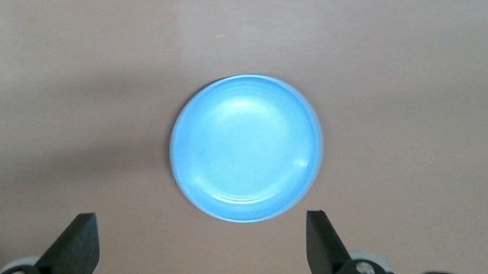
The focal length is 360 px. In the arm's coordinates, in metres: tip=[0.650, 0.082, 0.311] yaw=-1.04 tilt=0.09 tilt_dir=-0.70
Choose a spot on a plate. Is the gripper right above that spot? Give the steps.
Plate: pixel (247, 147)
Going straight down, the gripper lands at: (194, 115)
Error right in the image: about 0.070 m
Error up in the image: about -0.048 m
Image right, in the arm's axes = (cos(yaw), sin(yaw)) = (cos(-1.04), sin(-1.04)) = (0.506, -0.862)
Image up, in the arm's axes = (-sin(yaw), cos(yaw)) = (0.862, 0.506)
Move = error right * image right + error up * image up = 0.070 * (0.506, -0.862) + (-0.048) * (0.862, 0.506) = (-0.006, -0.085) m
Target = tip + move = (0.650, 0.082) + (-0.006, -0.085) = (0.644, -0.003) m
Length of the move = sqrt((-0.006)^2 + (-0.085)^2) = 0.085 m
Lined up (within 0.02 m)? 0.085 >= 0.02, so no
